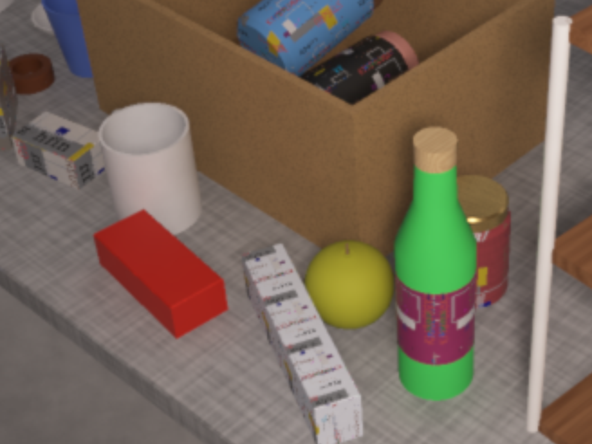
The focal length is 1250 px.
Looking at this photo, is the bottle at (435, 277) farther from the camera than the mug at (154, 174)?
No
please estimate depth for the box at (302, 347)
96.3 cm
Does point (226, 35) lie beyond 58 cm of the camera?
Yes
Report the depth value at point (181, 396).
99.8 cm
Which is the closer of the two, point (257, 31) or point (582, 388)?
Point (582, 388)
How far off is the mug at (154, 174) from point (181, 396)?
21.0 cm
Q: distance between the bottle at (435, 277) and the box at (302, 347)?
13.4 cm
